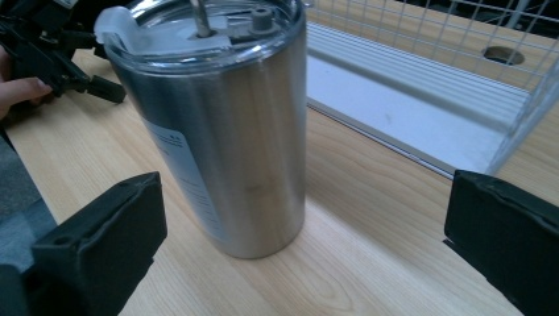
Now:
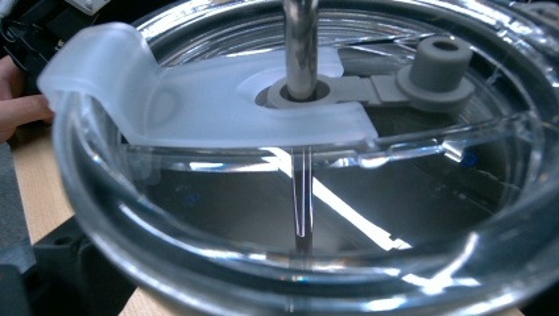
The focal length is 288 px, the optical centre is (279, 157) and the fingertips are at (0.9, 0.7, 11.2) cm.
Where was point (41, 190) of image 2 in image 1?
[39, 155]
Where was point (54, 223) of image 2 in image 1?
[55, 177]
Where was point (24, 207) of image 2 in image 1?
[27, 169]
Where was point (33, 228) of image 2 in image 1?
[39, 182]
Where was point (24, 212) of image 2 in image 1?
[28, 172]
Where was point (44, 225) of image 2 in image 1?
[47, 179]
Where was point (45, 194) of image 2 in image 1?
[43, 157]
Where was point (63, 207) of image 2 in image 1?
[62, 165]
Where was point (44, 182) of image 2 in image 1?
[40, 149]
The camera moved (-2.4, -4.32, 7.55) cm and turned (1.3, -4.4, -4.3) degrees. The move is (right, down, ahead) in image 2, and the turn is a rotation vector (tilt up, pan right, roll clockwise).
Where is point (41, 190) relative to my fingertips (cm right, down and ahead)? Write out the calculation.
In image 1: (39, 155)
Lens distortion: small
Corrected for the turn = (39, 155) rotated by (-1.3, 4.4, 4.3) degrees = (75, 145)
Parallax in y = 145 - 190 = -45 px
Pixels from centre = 145 - 157 = -12 px
Depth = (focal length * move down - pixels from centre * move ahead) / parallax = (288 * (-4.32) - (-12) * 7.55) / (-45) = (-1244.16 - (-90.6)) / (-45) = -1153.56 / (-45) = 25.6 cm
Right of the camera ~ -21.4 cm
Down from the camera ~ 2.9 cm
From the fingertips = (right, down, depth) - fingertips = (-21.4, 2.9, 25.6) - (0.9, 0.7, 11.2) = (-22.3, 2.2, 14.4) cm
Between the fingers? no
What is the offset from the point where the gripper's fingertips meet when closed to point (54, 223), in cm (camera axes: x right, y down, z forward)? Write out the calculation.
In image 1: (55, 177)
Lens distortion: small
Corrected for the turn = (55, 177) rotated by (-1.3, 4.4, 4.3) degrees = (87, 167)
Parallax in y = 167 - 223 = -56 px
Pixels from centre = 167 - 157 = 10 px
Depth = (focal length * move down - pixels from centre * move ahead) / parallax = (288 * (-4.32) - 10 * 7.55) / (-56) = (-1244.16 - 75.5) / (-56) = -1319.66 / (-56) = 23.6 cm
Right of the camera ~ -18.6 cm
Down from the camera ~ 5.4 cm
From the fingertips = (right, down, depth) - fingertips = (-18.6, 5.4, 23.6) - (0.9, 0.7, 11.2) = (-19.5, 4.7, 12.4) cm
Between the fingers? no
